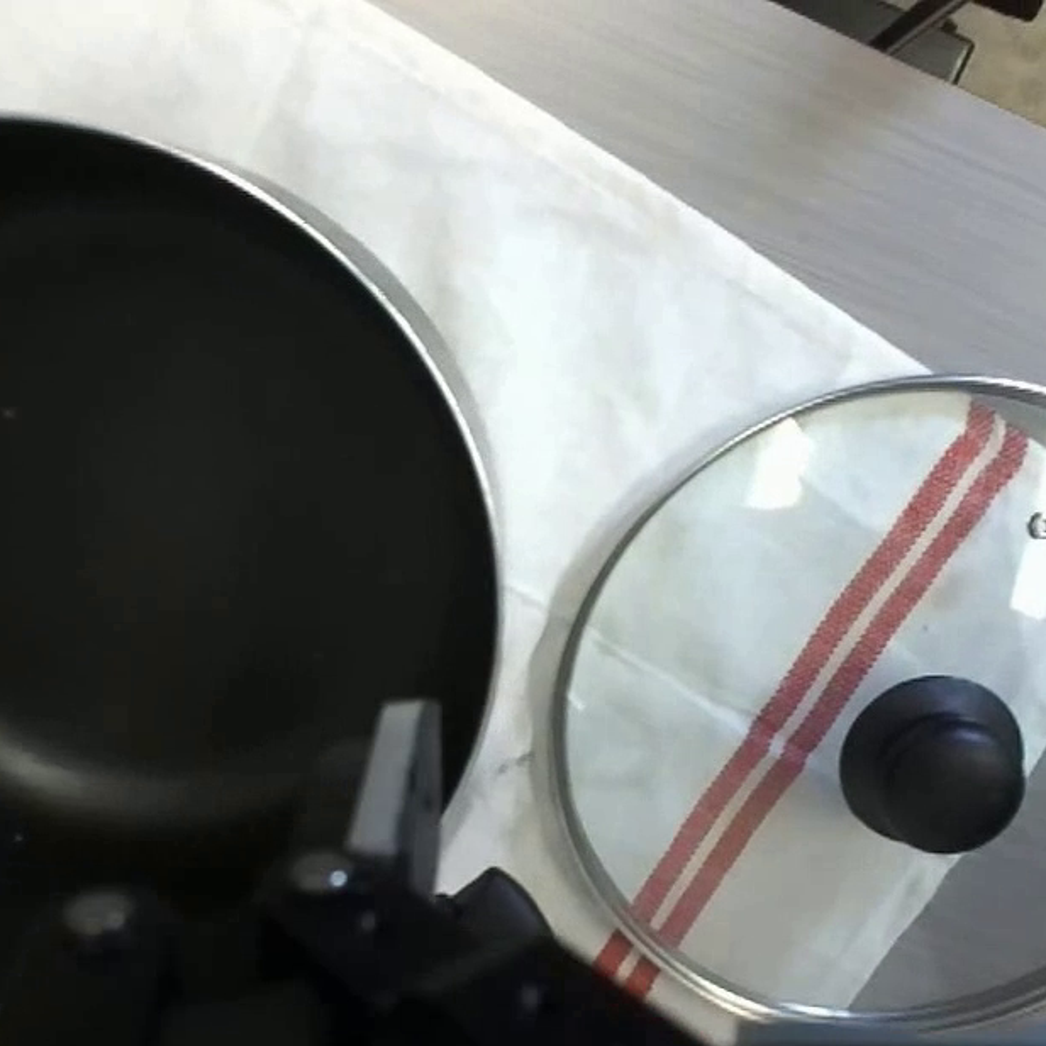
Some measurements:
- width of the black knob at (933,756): 2.3 inches.
